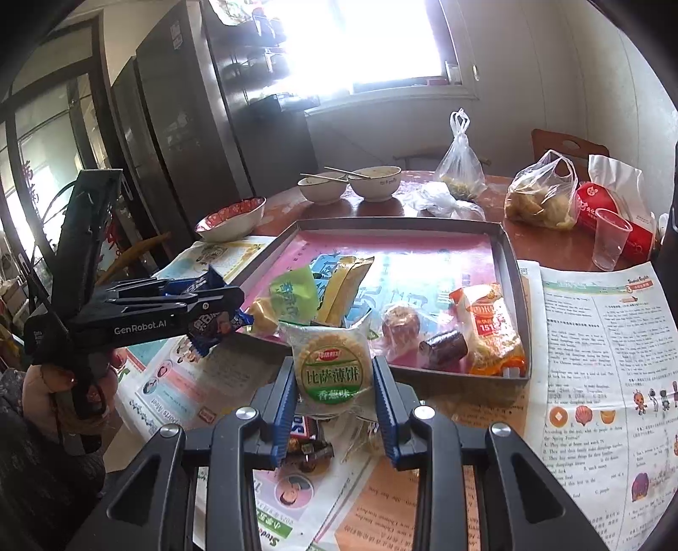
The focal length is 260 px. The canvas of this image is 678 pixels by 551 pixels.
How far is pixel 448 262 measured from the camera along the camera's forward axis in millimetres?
283

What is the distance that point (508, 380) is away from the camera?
0.132 m

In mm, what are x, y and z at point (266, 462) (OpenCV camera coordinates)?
(-20, 48, 63)

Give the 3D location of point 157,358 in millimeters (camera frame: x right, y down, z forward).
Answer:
(-232, 80, 273)

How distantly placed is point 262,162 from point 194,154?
0.306 meters

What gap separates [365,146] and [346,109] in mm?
238

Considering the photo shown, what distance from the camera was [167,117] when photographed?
0.773 m

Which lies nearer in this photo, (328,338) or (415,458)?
(415,458)

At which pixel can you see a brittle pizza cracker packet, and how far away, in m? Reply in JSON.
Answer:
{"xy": [332, 369], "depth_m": 0.104}

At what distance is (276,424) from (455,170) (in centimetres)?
53.7

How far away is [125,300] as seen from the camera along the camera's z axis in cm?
13.0

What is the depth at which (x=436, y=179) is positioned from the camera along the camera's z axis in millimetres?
477

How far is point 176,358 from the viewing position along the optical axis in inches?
10.51

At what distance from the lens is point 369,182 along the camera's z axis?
46.6 centimetres

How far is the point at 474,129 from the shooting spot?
0.934m

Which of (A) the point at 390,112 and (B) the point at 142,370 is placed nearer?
(B) the point at 142,370

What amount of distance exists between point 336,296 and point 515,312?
15.9cm

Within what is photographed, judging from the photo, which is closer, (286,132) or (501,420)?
(501,420)
